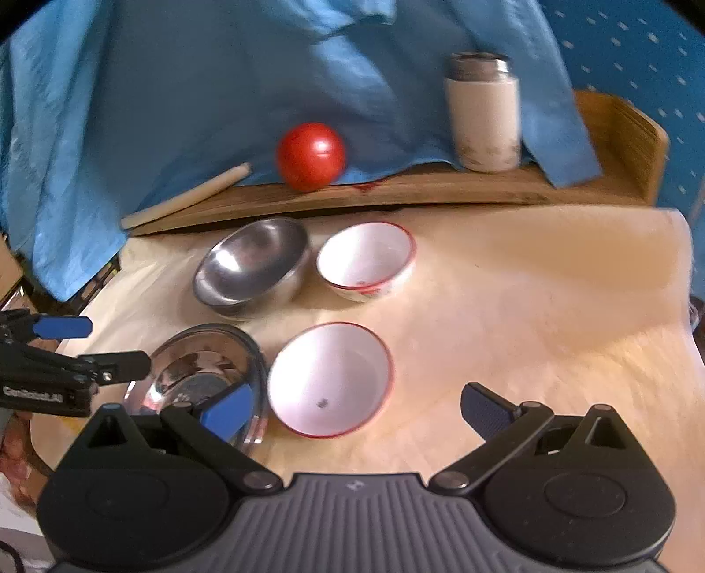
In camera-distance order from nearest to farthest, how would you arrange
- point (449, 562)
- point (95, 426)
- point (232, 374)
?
point (449, 562) → point (95, 426) → point (232, 374)

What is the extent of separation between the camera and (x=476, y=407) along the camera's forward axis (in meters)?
0.113

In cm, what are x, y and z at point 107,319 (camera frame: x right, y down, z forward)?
(-36.8, 2.1, 38.2)

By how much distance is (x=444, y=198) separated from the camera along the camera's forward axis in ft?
0.910

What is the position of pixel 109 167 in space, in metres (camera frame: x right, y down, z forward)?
(-0.368, -0.206, 0.353)

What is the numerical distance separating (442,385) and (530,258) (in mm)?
146

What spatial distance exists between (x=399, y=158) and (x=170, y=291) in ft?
1.101

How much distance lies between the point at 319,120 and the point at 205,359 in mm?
270

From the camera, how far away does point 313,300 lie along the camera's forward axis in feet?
1.019

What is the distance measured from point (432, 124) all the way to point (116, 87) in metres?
0.417

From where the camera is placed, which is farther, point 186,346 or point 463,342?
point 186,346

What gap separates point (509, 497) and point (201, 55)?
44.3 cm

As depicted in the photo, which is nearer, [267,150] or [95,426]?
[95,426]

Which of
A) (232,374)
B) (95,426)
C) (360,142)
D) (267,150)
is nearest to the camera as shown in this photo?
(95,426)

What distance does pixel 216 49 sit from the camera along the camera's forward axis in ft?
0.851

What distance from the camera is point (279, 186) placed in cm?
35.3

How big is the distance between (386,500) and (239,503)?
0.027 m

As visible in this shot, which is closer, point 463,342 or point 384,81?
point 463,342

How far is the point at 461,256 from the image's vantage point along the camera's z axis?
11.85 inches

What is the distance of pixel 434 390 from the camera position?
0.737 ft

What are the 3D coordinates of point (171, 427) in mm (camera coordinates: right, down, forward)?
(-49, 33, 73)

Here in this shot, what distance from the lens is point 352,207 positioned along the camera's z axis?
359mm

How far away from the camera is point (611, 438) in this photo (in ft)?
0.209
